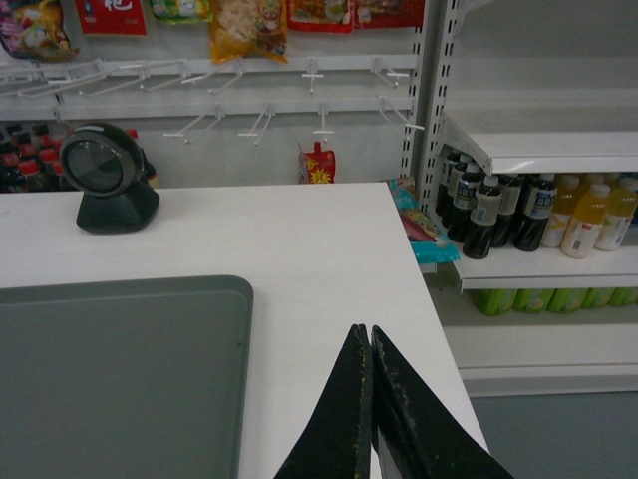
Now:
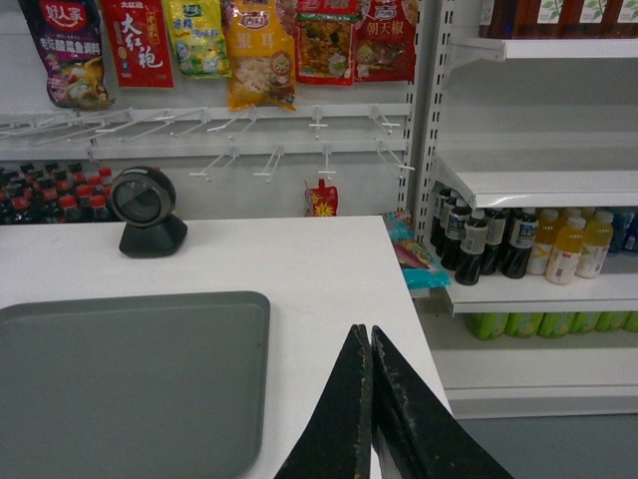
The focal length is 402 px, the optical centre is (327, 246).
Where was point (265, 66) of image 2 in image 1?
[251, 8]
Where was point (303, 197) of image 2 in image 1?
[297, 162]
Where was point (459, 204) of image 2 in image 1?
[469, 169]
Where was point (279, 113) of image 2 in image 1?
[269, 66]
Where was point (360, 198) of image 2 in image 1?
[359, 163]
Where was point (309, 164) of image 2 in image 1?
[303, 125]
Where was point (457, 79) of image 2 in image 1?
[470, 26]
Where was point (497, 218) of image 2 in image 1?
[512, 185]
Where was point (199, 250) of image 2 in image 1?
[173, 225]
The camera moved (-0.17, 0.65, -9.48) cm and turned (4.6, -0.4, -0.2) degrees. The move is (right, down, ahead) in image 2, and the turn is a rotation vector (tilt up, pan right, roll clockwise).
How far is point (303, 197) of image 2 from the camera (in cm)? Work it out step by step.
Same point in image 1: (297, 162)
Lens distortion: small
Without the rotation = (297, 162) rotated by (-4.6, 0.4, 0.2) degrees = (300, 195)
Disparity in x = 300 - 303 = -3 px, too small to triangulate
Estimated depth ≈ 120.5 cm
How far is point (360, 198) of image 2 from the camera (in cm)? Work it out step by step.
Same point in image 1: (359, 163)
Lens distortion: small
Without the rotation = (359, 163) rotated by (-4.6, 0.4, 0.2) degrees = (362, 196)
Disparity in x = 362 - 360 = 2 px, too small to triangulate
Estimated depth ≈ 121.8 cm
